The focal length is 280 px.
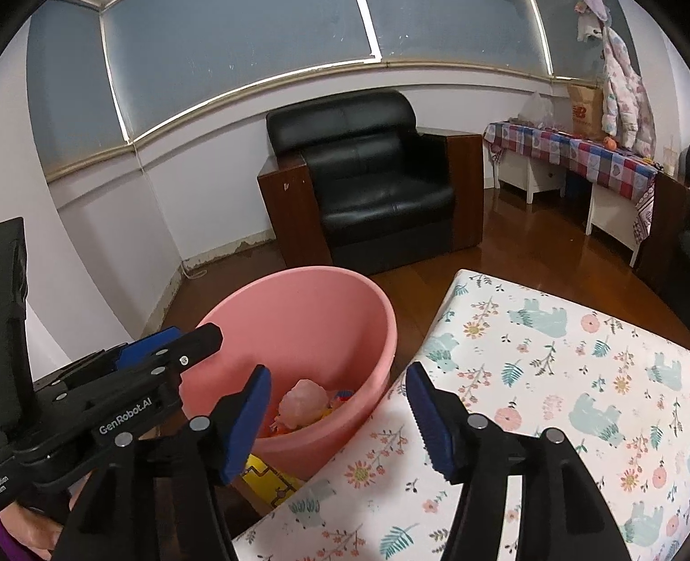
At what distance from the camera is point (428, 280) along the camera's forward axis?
3.622 feet

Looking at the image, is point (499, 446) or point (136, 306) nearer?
point (499, 446)

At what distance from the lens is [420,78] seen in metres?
1.340

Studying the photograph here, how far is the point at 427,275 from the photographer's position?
1.136 m

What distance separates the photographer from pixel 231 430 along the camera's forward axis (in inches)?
2.81

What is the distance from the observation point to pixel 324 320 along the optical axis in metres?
0.354

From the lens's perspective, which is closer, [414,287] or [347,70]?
[414,287]

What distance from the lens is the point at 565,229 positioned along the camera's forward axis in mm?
1226

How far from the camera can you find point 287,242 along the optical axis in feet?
3.391

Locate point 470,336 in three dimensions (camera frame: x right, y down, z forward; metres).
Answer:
(0.119, 0.052, 0.241)

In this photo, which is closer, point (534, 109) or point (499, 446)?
point (499, 446)

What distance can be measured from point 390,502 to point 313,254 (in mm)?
981

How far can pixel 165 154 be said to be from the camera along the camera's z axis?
1315 millimetres

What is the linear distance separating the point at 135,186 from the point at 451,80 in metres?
2.055

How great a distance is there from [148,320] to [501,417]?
1.555 m

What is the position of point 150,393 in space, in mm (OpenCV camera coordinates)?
(-75, 42, 81)

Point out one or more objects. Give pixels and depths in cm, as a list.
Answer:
- floral cloth [545,398]: 17.0 cm

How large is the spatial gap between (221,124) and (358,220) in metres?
1.047
